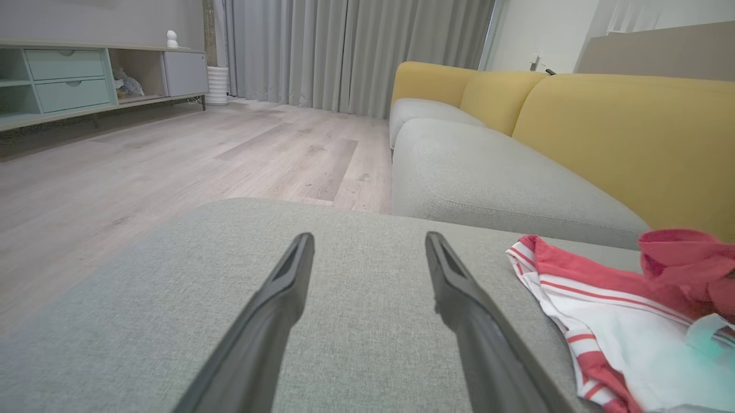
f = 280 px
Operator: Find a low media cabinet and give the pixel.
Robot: 69,80
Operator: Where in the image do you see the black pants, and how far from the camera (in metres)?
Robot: black pants not visible
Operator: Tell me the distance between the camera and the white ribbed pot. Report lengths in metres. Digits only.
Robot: 2.71
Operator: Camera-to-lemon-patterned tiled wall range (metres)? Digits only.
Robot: can't see any lemon-patterned tiled wall
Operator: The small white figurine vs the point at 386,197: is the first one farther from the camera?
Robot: yes
